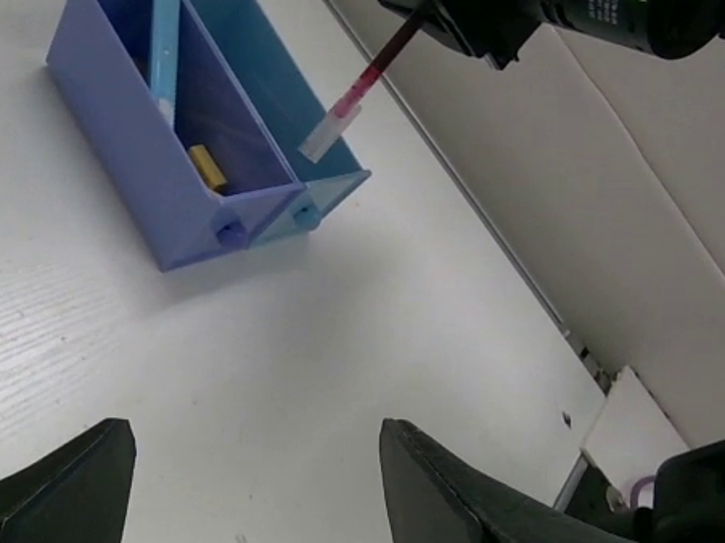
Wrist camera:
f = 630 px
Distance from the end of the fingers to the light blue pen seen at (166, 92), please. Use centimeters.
Approx. 30.0 cm

